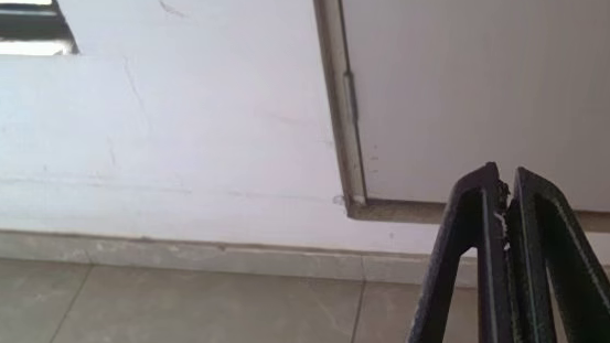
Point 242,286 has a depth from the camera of 1.51 m.
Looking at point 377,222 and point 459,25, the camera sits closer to point 459,25.
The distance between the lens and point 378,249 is 1.41 m.
